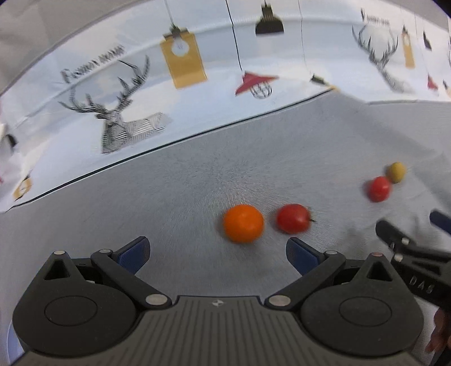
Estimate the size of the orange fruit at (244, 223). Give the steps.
True span ≈ 3.7 cm
Opposite edges: (223, 223), (263, 223)
Span in the image = 263 − 223 = 40 px
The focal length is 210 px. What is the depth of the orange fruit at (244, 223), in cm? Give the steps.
Depth = focal length × true span ÷ span in the image = 210 × 3.7 ÷ 40 = 19.4 cm
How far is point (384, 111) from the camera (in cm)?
26.8
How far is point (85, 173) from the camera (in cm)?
26.8
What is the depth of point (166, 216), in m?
0.217
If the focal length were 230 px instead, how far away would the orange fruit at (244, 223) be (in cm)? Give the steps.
Depth = focal length × true span ÷ span in the image = 230 × 3.7 ÷ 40 = 21.3 cm
